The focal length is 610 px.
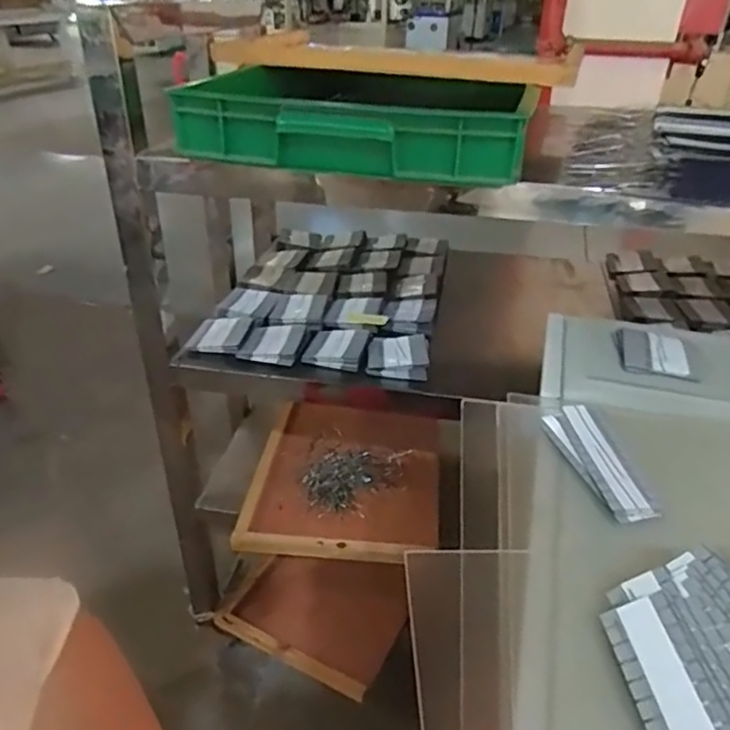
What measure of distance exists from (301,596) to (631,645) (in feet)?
2.852

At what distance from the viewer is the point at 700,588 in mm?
356

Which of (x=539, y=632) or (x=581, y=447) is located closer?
(x=539, y=632)

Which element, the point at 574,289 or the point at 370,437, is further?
the point at 370,437

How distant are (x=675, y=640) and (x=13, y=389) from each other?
1.890m

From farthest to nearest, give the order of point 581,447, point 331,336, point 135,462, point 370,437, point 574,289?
point 135,462
point 370,437
point 574,289
point 331,336
point 581,447

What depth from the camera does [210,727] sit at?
3.580ft

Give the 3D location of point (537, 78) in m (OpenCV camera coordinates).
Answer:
(0.204, -0.337, 0.714)

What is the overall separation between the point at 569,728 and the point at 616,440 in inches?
10.22

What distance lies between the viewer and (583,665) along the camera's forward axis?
1.175ft

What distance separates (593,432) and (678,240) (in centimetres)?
79.3

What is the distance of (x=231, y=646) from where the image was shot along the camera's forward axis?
1.170 meters

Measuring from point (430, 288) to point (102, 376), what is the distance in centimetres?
129.6

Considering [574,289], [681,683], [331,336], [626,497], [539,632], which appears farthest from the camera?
[574,289]

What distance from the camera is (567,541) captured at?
0.433m

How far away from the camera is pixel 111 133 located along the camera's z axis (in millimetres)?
670

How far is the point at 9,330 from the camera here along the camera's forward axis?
5.865ft

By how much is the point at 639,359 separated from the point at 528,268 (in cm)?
45.4

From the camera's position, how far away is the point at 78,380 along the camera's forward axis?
1.854 metres

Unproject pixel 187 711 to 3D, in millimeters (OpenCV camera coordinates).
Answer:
(-322, 630, 1100)

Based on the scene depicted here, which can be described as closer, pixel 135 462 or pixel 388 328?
pixel 388 328

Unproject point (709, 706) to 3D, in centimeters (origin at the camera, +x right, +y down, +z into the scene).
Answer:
(17.7, 17.5, 31.0)

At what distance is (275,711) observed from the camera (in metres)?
1.106
